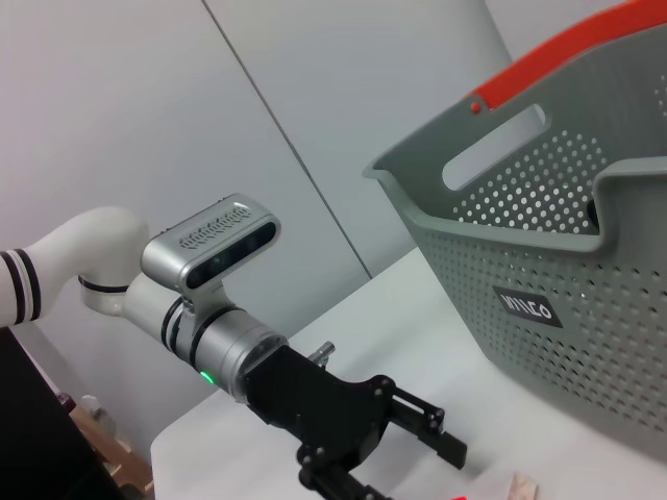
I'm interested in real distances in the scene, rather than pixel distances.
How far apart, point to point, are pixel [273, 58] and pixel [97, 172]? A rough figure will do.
About 0.27 m apart.
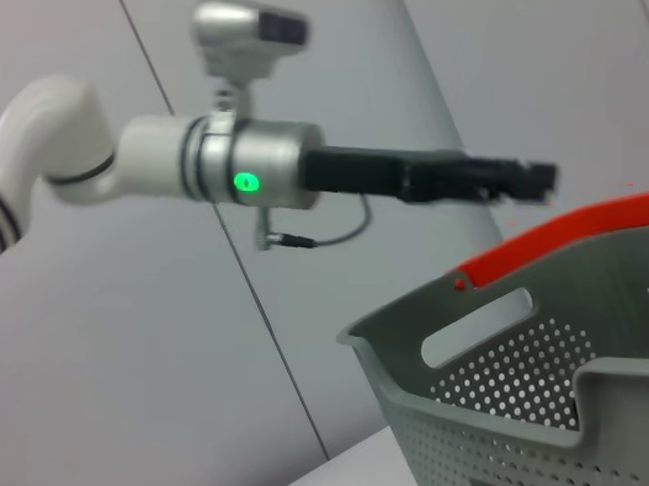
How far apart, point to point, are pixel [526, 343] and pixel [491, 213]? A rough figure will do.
About 0.37 m apart.
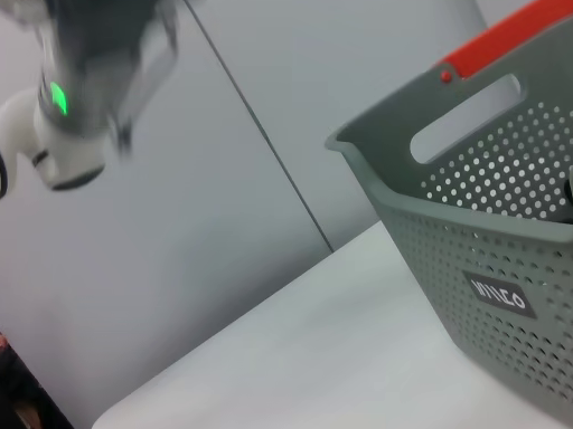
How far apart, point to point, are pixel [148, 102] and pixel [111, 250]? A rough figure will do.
About 0.19 m apart.
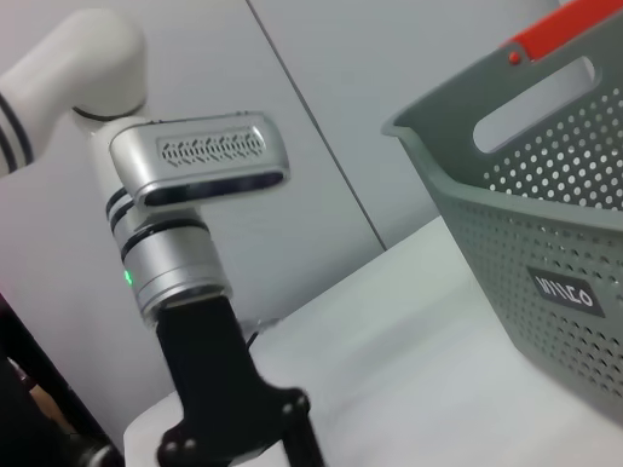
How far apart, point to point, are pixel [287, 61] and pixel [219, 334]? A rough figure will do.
About 0.50 m apart.
